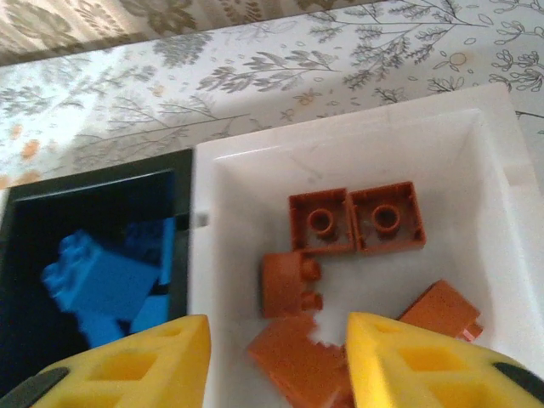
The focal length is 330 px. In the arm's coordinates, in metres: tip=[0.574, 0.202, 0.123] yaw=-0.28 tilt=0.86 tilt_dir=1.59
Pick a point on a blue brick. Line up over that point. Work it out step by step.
Blue brick: pixel (93, 278)
Spot straight below the gripper: (335, 330)
Offset right in the picture ≈ -0.104 m
Offset up in the picture ≈ 0.025 m
Picture right, in the arm's axes = (cos(yaw), sin(yaw)) = (cos(-0.28), sin(-0.28)) = (0.961, -0.276)
Picture up, in the arm's axes = (-sin(yaw), cos(yaw)) = (0.276, 0.961)
Move = offset right × picture right + offset up × picture up = -0.104 × (0.961, -0.276) + 0.025 × (0.276, 0.961) = (-0.093, 0.053) m
New position = tip + move = (0.574, 0.202) + (-0.093, 0.053) = (0.481, 0.255) m
Length of the move = √((-0.093)² + 0.053²) = 0.107 m
Lined up before moving (within 0.02 m)? 0.107 ≥ 0.02, so no
